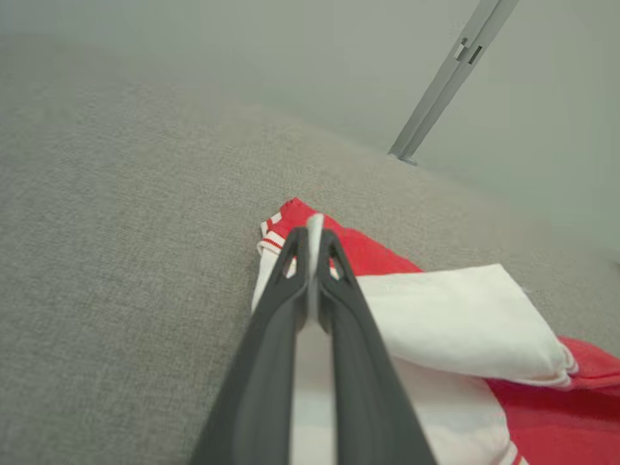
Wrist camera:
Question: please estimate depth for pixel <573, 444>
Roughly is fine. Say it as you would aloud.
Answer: One hundred seventy-five millimetres

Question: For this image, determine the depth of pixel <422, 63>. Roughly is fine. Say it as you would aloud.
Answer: Five hundred eighty-seven millimetres

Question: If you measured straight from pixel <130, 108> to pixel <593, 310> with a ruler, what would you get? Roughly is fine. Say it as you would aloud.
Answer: Four hundred forty-three millimetres

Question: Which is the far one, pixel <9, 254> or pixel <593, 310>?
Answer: Pixel <593, 310>

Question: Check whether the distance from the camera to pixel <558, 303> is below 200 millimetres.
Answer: No

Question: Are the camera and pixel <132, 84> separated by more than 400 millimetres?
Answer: No

